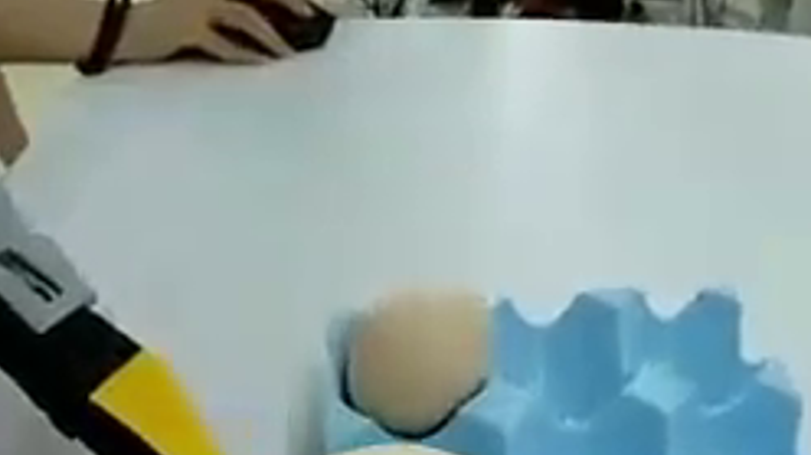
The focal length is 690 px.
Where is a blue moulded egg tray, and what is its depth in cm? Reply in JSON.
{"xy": [626, 414], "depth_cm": 18.7}
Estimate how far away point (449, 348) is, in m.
0.192
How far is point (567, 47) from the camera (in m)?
0.495
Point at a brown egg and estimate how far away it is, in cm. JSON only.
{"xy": [420, 342], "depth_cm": 19.4}
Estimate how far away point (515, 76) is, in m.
0.450
